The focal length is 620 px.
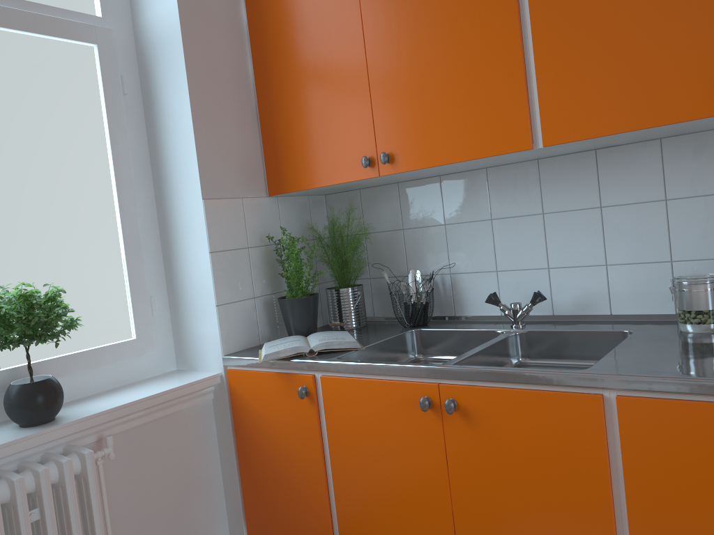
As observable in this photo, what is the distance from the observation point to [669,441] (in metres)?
1.30

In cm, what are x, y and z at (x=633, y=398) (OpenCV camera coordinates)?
(64, 30, 133)

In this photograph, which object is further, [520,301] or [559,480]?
[520,301]

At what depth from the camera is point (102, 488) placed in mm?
1792

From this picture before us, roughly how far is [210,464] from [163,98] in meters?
1.32

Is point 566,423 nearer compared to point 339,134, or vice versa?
point 566,423

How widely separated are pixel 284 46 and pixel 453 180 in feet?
2.58

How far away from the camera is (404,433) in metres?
1.72

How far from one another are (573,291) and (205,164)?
52.1 inches

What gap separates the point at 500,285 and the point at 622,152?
60 centimetres

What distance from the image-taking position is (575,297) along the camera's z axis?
205 centimetres

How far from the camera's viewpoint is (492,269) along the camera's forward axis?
87.4 inches

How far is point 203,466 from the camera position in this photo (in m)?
2.17

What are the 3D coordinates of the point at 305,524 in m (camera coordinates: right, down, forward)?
(-0.11, 0.85, 2.00)

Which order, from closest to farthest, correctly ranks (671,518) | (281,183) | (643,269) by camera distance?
(671,518), (643,269), (281,183)

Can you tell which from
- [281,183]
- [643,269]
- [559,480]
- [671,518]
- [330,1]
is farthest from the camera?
[281,183]

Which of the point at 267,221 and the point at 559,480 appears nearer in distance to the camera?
the point at 559,480

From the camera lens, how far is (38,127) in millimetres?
1958

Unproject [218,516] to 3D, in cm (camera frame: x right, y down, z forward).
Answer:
(-43, 92, 221)

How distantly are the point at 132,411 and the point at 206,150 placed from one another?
2.97 ft

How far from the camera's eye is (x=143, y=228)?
2.25 meters

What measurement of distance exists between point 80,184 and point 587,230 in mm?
1674

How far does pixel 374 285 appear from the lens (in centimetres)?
255
